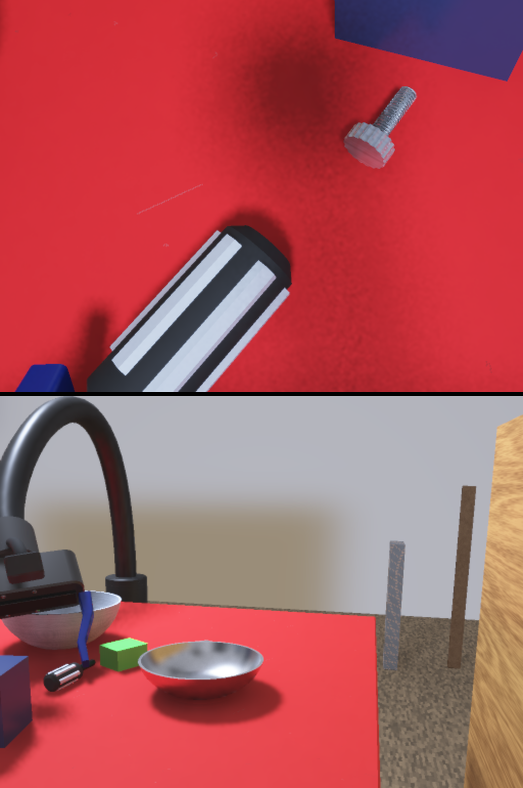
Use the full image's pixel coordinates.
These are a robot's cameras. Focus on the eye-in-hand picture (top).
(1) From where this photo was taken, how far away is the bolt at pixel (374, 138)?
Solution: Maybe 0.118 m.
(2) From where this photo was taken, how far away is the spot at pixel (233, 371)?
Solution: Maybe 0.112 m.
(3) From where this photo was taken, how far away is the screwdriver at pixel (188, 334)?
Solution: Maybe 0.097 m.
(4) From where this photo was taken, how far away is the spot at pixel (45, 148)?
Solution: Maybe 0.145 m.
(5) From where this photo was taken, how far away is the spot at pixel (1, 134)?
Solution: Maybe 0.149 m.
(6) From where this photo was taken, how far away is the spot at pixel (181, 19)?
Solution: Maybe 0.158 m.
